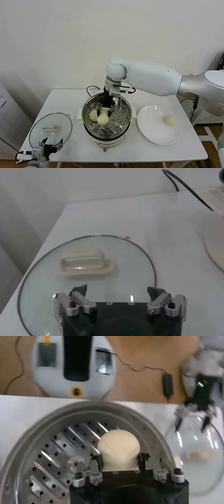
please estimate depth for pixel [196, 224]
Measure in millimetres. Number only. 416
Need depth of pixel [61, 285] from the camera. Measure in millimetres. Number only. 306
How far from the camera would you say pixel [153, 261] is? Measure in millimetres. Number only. 332
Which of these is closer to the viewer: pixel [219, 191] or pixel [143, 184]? pixel [219, 191]
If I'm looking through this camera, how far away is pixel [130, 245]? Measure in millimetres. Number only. 375
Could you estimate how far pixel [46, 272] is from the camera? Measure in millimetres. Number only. 340
